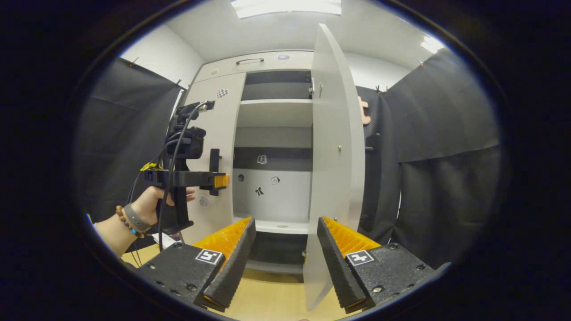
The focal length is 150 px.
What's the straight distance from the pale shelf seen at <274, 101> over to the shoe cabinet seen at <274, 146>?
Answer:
about 301 millimetres
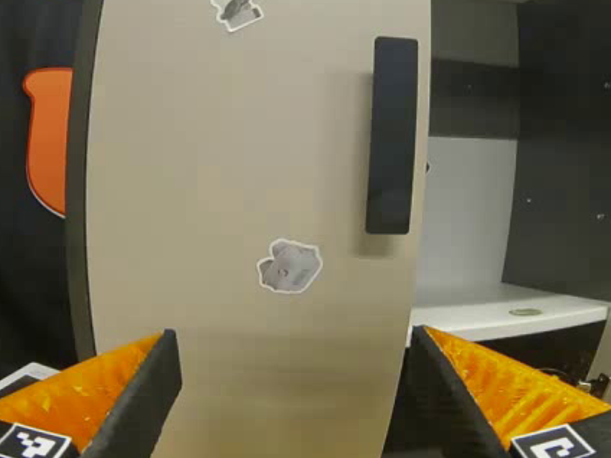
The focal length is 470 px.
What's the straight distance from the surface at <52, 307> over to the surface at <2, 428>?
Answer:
about 735 millimetres
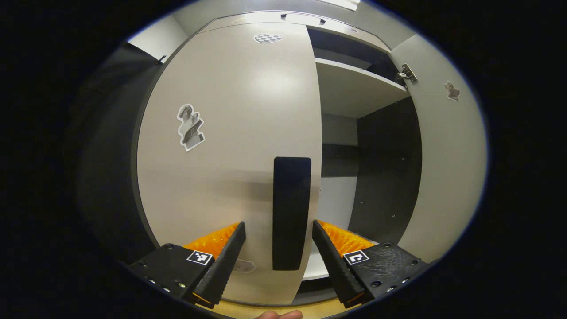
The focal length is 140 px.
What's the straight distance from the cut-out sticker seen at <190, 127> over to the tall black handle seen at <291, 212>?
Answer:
about 144 millimetres
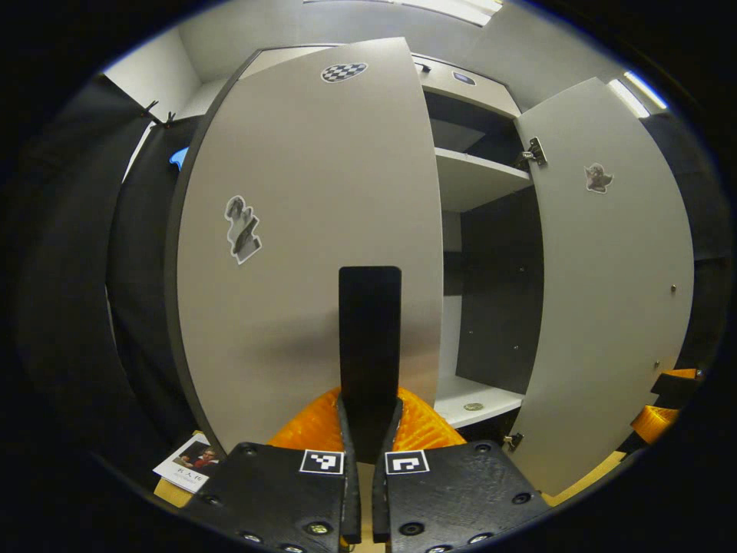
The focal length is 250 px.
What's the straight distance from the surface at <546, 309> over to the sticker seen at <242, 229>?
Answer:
about 425 millimetres
